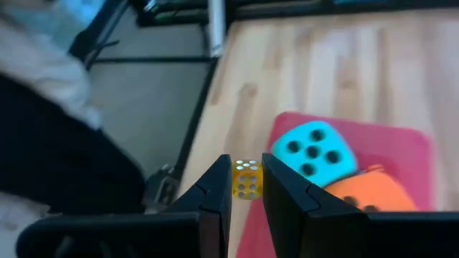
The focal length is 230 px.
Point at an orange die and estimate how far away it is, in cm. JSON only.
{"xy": [367, 193], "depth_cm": 24.6}
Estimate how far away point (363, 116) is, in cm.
37.0
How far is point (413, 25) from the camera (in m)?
0.426
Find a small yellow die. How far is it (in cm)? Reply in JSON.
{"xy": [246, 182], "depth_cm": 9.8}
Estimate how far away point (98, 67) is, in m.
2.034
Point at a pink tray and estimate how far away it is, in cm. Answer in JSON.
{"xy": [409, 146], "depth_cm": 33.2}
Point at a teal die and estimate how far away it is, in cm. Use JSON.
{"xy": [314, 149], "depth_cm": 28.6}
